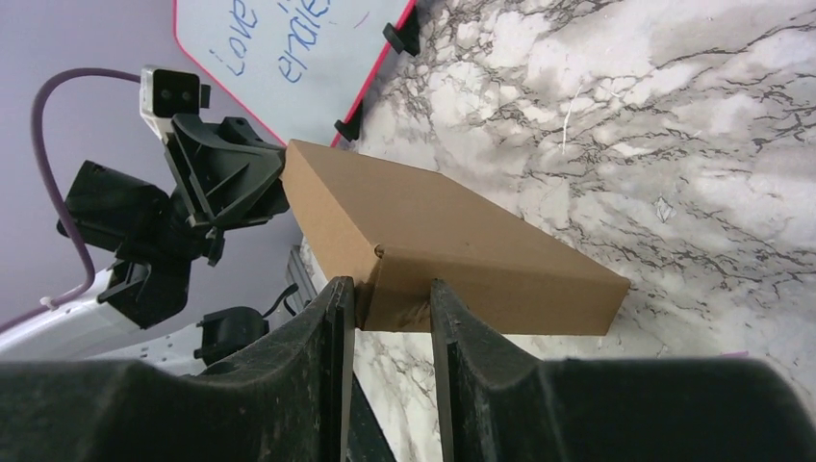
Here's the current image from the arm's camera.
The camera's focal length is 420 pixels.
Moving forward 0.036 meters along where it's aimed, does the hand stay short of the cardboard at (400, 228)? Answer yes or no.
No
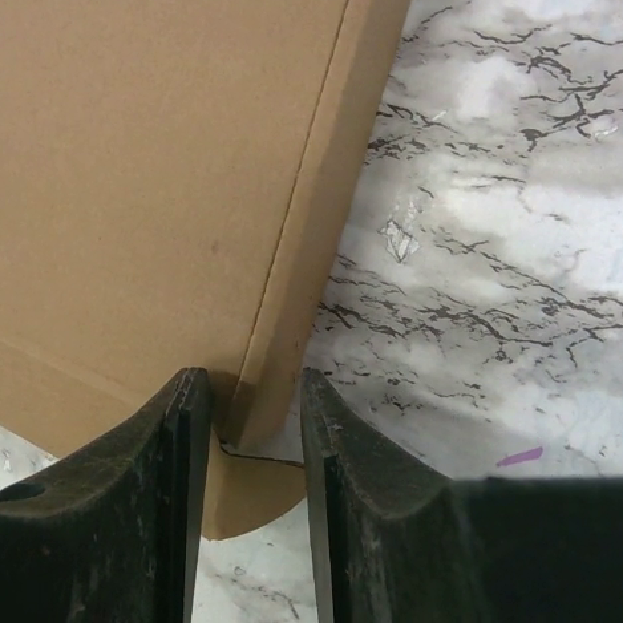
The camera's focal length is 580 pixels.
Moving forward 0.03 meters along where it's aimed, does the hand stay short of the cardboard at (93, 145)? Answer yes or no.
Yes
